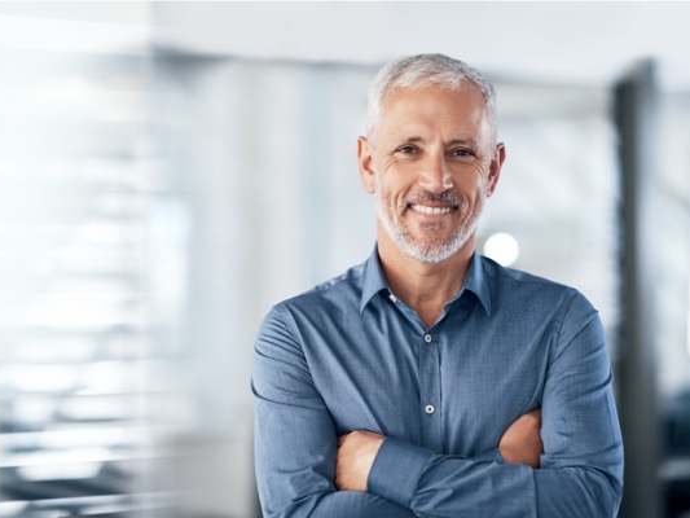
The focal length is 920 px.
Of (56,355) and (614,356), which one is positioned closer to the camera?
(56,355)

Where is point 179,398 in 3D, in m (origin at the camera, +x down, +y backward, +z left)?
(0.50, -3.28, 0.59)

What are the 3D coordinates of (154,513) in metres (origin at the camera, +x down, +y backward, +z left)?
(0.90, -3.25, 0.67)

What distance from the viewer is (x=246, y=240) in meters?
3.36

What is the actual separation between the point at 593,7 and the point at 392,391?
271cm

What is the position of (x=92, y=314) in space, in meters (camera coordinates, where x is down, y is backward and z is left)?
(0.19, -3.19, 0.88)

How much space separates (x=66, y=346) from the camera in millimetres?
3164

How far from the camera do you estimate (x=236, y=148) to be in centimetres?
336

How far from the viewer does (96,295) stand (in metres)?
3.19

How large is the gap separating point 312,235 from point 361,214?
0.67ft

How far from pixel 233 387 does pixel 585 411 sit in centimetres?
210

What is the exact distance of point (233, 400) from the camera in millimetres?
3342

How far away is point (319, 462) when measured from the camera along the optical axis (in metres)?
1.38

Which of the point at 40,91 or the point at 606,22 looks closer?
the point at 40,91

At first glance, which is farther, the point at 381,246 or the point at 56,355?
the point at 56,355

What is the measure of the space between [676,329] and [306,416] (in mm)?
2862

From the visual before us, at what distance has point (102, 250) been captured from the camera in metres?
3.20

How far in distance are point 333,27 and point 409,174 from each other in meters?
2.12

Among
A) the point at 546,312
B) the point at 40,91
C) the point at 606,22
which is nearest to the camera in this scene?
the point at 546,312

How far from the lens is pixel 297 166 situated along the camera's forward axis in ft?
11.2

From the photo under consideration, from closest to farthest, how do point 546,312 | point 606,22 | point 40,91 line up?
point 546,312 → point 40,91 → point 606,22

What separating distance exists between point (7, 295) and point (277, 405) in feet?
6.43

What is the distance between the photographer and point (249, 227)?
336cm
